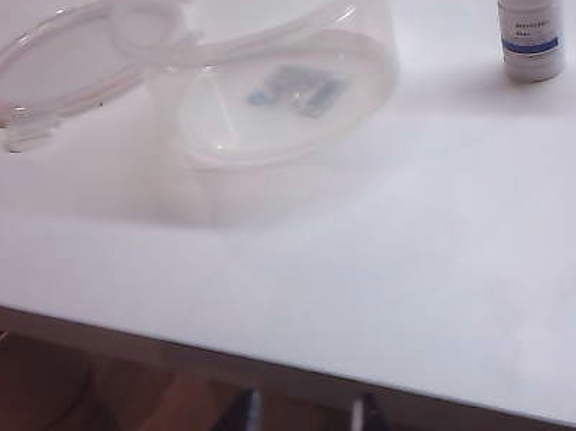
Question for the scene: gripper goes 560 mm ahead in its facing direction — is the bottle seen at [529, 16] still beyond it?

No

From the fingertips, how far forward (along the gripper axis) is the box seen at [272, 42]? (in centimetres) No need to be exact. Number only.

22

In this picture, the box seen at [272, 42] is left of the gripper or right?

left

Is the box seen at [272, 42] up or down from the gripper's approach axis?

down

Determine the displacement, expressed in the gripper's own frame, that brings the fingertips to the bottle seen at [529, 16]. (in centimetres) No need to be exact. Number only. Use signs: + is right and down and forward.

(9, 4, 25)

